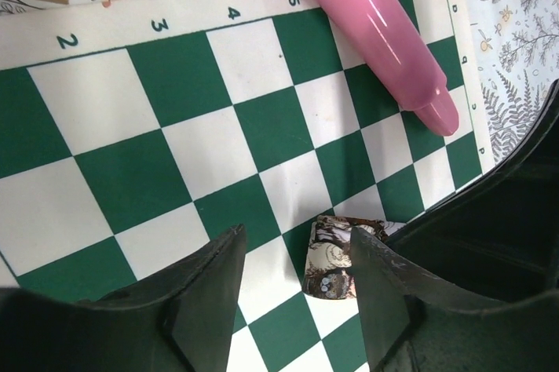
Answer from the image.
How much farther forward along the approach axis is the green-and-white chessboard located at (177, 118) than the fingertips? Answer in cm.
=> Around 4.6 cm forward.
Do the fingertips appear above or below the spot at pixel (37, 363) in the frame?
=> The fingertips appear above the spot at pixel (37, 363) in the frame.
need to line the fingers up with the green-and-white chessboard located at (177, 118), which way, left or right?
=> Left, that's it.
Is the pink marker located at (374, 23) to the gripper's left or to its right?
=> Looks like right.
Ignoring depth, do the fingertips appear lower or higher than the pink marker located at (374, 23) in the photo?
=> The fingertips are lower in the photo.
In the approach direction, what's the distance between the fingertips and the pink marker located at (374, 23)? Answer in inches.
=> The pink marker located at (374, 23): 3.9 in.
